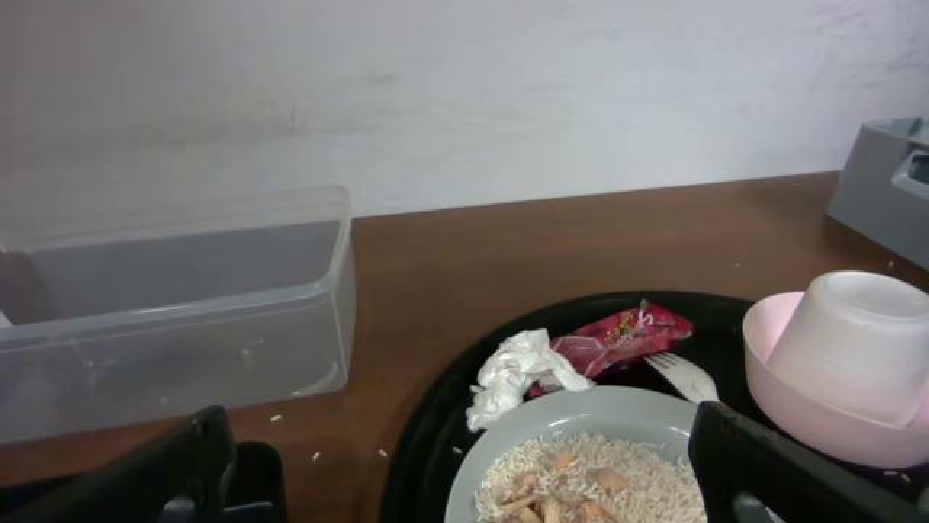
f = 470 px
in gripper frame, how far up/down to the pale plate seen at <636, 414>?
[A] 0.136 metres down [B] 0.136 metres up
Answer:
[A]
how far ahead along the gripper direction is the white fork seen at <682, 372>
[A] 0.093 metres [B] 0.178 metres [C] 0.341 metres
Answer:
[B]
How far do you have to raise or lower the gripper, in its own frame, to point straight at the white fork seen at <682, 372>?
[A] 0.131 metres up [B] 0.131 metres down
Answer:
[B]
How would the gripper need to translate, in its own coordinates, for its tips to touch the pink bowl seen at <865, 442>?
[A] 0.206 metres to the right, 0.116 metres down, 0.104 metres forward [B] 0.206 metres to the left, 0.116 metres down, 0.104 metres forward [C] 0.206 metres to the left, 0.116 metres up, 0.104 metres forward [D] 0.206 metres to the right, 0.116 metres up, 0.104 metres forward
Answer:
[A]
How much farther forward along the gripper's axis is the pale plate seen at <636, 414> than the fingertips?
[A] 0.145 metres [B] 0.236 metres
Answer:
[A]
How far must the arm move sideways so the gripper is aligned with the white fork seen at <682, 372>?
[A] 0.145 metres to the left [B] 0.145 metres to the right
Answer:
[B]
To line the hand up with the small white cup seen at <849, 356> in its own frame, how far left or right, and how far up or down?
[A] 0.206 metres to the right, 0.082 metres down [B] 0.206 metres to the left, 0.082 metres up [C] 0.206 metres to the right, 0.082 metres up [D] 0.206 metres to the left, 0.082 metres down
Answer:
[A]
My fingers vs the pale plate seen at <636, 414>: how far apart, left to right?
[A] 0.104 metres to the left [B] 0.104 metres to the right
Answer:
[B]
